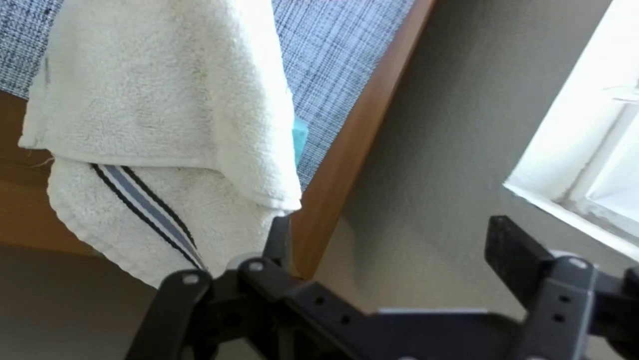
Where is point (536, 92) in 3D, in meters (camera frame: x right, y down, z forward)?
(0.193, -0.080, 0.328)

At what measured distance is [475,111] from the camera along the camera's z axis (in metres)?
0.38

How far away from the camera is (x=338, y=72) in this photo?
358mm

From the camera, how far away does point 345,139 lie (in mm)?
389

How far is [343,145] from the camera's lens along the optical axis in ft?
1.28

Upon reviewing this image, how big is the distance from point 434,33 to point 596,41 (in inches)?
6.08

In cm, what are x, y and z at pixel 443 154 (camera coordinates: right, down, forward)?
(13.6, -3.1, 40.9)

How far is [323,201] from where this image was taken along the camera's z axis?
411mm

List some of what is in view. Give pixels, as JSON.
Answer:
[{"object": "towel", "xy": [149, 100]}, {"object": "tissue box", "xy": [299, 138]}]

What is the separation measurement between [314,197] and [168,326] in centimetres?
32.0

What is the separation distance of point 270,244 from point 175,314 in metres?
0.04

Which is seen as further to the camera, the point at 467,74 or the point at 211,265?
the point at 467,74

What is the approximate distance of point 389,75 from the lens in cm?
37.3

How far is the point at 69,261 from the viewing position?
1.939 feet

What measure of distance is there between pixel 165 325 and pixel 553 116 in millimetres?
338

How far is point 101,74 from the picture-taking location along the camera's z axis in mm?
178

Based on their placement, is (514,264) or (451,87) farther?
(451,87)

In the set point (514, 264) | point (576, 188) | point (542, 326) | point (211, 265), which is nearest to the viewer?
point (542, 326)
